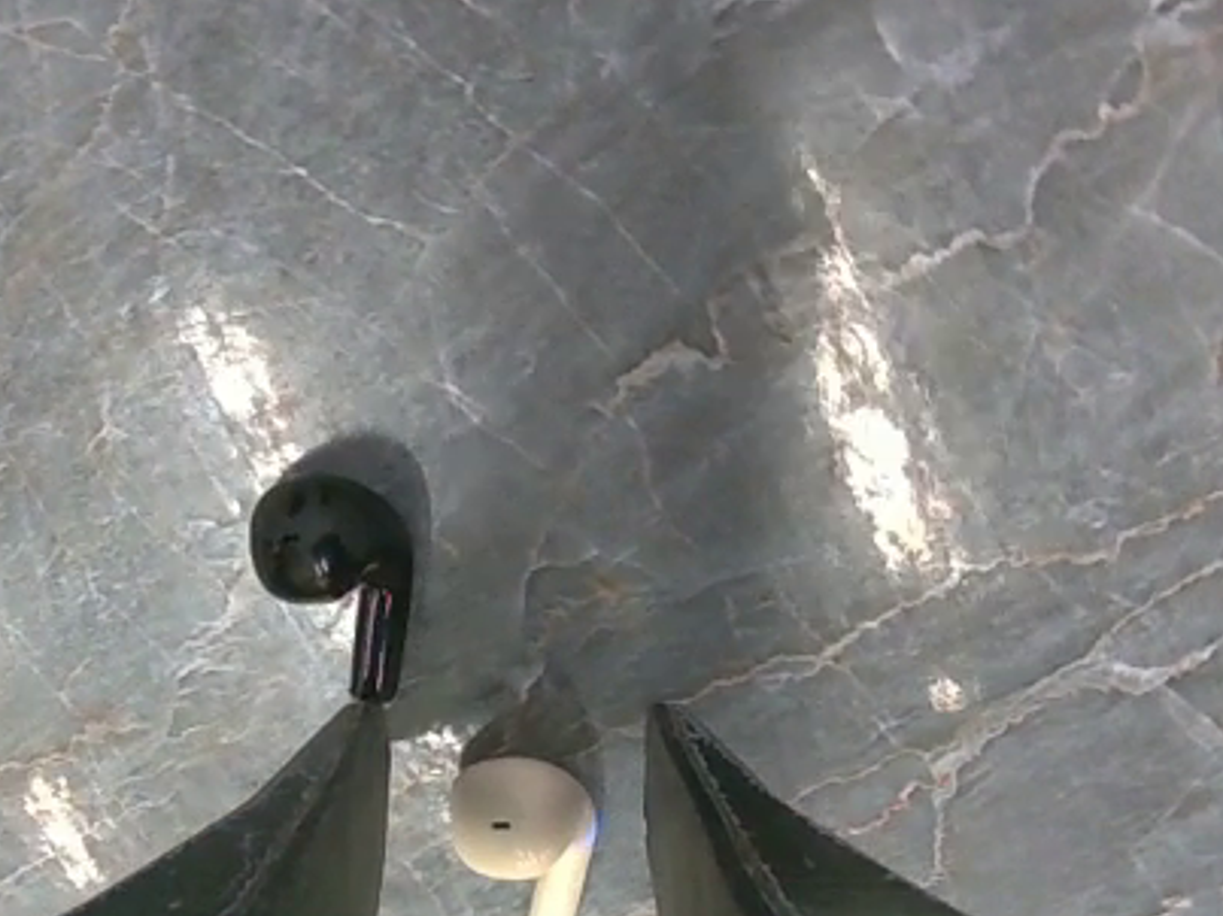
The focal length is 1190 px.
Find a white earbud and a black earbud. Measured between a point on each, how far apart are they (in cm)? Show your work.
White earbud: pixel (520, 811), depth ~ 14.9 cm
Black earbud: pixel (326, 538), depth ~ 13.6 cm
Gap across the image ~ 4.0 cm
Depth gap = 14.9 - 13.6 = 1.3 cm
Straight-line distance = sqrt(gap across the image**2 + depth gap**2) = sqrt(4.0**2 + 1.3**2) = 4.2 cm
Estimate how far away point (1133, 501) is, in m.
0.14
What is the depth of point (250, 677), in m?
0.15
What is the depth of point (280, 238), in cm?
13.2
